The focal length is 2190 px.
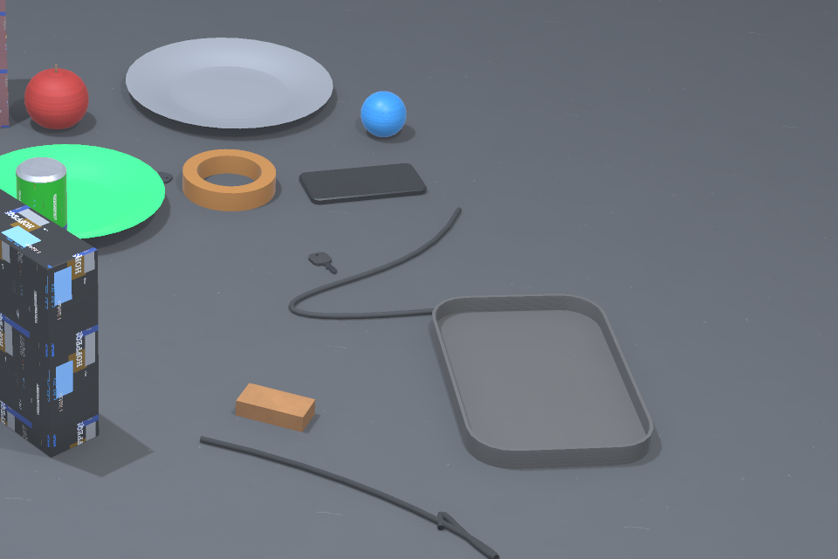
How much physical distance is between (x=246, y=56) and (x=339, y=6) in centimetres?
23.4

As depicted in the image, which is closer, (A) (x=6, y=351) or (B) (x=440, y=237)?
(A) (x=6, y=351)

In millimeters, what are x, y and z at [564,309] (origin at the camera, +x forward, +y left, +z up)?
(2388, -159, -33)

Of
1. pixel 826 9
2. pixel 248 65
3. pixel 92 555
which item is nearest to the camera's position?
pixel 92 555

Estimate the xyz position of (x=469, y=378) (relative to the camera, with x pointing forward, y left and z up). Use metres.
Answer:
(2.259, -0.052, -0.102)

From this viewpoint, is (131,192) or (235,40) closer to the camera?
(131,192)

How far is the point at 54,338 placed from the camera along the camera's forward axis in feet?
6.662

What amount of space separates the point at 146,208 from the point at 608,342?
55.7 centimetres

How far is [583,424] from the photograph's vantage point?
7.225ft

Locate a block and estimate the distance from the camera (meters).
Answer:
(275, 407), 2.163 meters

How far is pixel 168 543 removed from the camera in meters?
1.995

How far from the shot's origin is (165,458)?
2.107 metres

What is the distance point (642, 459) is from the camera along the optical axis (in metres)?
2.161

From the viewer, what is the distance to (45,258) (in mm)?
2003

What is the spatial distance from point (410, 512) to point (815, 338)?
22.24 inches

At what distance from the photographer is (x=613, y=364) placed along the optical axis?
2301 millimetres

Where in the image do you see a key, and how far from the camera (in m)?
[322,260], 2.443 m

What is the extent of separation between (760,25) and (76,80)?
101.0cm

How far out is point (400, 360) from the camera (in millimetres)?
2285
